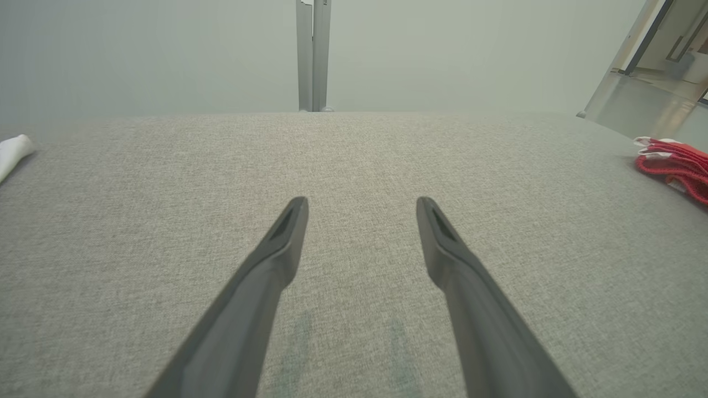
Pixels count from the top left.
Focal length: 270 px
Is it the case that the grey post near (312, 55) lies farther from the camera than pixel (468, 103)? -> no
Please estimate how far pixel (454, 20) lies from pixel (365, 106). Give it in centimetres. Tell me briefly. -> Measured point to point, pixel (454, 20) and pixel (365, 106) are 29.6 cm apart.
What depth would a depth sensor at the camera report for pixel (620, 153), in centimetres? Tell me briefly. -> Looking through the camera, pixel (620, 153) is about 36.4 cm away.
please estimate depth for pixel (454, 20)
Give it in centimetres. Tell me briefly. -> The estimated depth of pixel (454, 20) from the camera is 63.6 cm.
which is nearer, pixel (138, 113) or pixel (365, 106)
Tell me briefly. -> Between pixel (365, 106) and pixel (138, 113), the nearer to the camera turns out to be pixel (138, 113).
